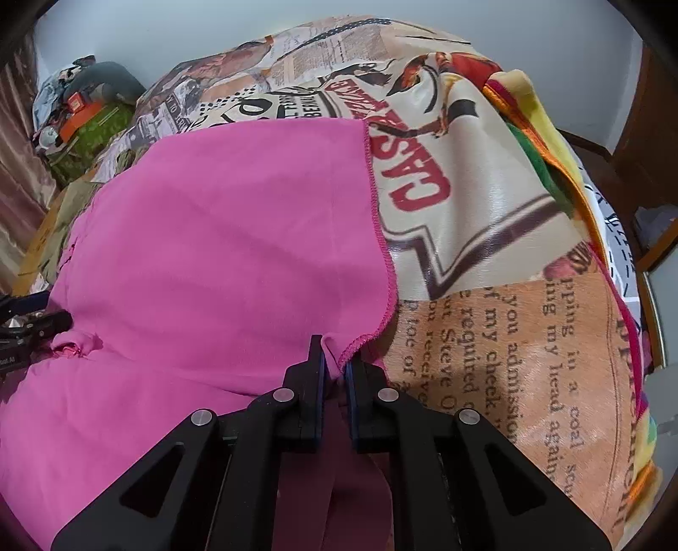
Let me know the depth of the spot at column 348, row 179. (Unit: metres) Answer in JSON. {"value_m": 0.144}
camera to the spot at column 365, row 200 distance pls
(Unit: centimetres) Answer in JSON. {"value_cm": 14.2}
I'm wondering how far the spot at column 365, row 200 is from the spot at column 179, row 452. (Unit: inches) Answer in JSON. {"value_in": 5.6}
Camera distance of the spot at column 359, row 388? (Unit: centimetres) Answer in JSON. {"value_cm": 8.3}
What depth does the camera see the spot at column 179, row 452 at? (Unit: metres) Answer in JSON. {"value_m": 0.051}
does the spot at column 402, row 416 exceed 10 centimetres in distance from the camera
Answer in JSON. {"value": false}
